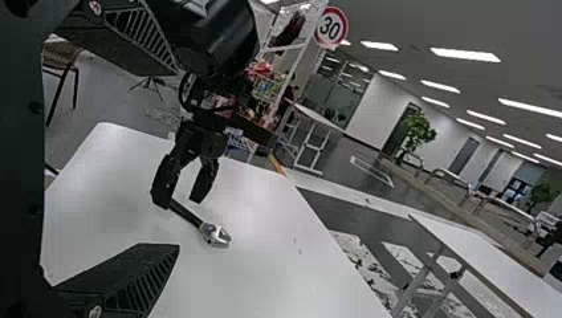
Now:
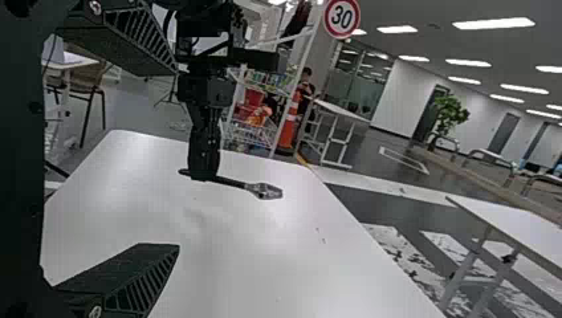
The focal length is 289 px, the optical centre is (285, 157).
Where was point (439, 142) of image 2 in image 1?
[406, 157]
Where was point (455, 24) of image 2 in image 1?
[432, 49]
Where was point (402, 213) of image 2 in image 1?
[366, 223]
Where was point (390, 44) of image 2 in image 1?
[371, 58]
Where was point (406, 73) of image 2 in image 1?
[383, 87]
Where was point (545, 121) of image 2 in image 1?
[500, 148]
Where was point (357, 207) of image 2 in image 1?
[325, 213]
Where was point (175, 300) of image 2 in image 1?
[167, 302]
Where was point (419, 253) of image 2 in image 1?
[378, 263]
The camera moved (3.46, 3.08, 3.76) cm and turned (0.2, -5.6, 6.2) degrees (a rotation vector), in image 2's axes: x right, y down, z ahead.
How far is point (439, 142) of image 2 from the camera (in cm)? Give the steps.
Same point in image 1: (406, 157)
Lens distortion: small
Corrected for the turn = (406, 157) rotated by (-0.2, 5.6, -6.2) degrees = (440, 143)
Shift in x = 440 - 439 = 1 px, too small to triangulate
Depth ≈ 619.2 cm
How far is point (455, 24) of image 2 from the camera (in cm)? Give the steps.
Same point in image 1: (432, 49)
Lens distortion: small
Corrected for the turn = (432, 49) rotated by (-0.2, 5.6, -6.2) degrees = (456, 27)
Shift in y = 27 - 24 = 3 px, too small to triangulate
Depth ≈ 474.7 cm
